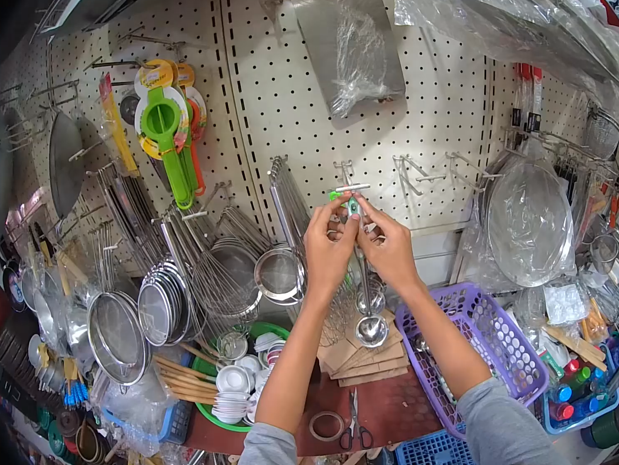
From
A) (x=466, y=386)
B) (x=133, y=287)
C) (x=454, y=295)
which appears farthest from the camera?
(x=454, y=295)

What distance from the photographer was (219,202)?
0.526 metres

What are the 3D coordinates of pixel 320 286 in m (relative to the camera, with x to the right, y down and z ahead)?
(0.014, 0.071, 0.336)

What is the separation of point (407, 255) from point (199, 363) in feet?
2.135

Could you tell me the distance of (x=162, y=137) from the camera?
0.321 meters

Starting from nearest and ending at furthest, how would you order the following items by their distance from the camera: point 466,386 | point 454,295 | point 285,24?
1. point 466,386
2. point 285,24
3. point 454,295

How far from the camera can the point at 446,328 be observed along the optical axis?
1.032 feet

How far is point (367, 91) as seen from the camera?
36.3cm

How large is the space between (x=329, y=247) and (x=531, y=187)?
51.5cm

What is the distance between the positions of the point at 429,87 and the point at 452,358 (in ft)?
1.563

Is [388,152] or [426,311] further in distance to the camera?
[388,152]

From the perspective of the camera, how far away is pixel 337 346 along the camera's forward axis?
1.860ft

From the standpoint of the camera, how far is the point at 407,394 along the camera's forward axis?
576 millimetres

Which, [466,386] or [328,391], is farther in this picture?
[328,391]

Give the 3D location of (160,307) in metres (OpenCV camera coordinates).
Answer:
(-0.313, 0.151, 0.445)

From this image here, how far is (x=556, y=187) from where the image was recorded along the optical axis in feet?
1.281

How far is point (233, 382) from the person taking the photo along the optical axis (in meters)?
0.537

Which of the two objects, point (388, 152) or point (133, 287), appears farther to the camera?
point (133, 287)

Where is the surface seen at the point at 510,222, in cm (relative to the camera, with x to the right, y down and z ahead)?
(46.9, -2.4, 46.5)

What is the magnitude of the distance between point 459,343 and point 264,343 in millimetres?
504

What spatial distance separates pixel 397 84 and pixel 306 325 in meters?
0.410

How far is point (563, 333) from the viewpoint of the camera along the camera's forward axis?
0.461 meters

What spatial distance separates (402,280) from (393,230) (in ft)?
0.237
